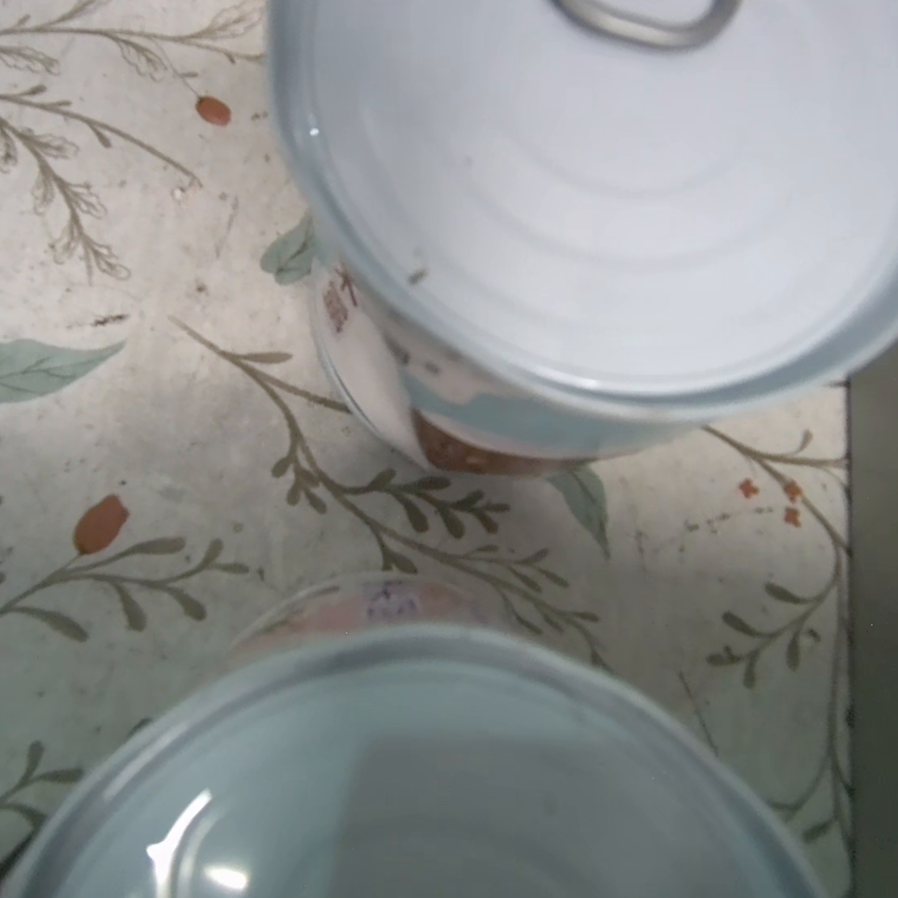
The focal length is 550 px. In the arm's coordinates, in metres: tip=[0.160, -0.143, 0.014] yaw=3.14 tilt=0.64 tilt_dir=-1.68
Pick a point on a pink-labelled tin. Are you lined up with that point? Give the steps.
Pink-labelled tin: pixel (616, 171)
Spot straight below the gripper: (377, 736)
Error right in the image ≈ 0.020 m
Error up in the image ≈ 0.068 m
Image right, in the arm's axes = (cos(yaw), sin(yaw)) = (cos(3.14), sin(3.14)) = (-1.000, 0.002)
Image up, in the arm's axes = (-sin(yaw), cos(yaw)) = (-0.002, -1.000)
Move = error right * image right + error up * image up = 0.020 * (-1.000, 0.002) + 0.068 * (-0.002, -1.000) = (-0.020, -0.068) m
Target = tip + move = (0.160, -0.143) + (-0.020, -0.068) = (0.140, -0.211) m
Length of the move = sqrt((-0.020)^2 + (-0.068)^2) = 0.071 m
Lined up (within 0.02 m)? 0.071 >= 0.02, so no
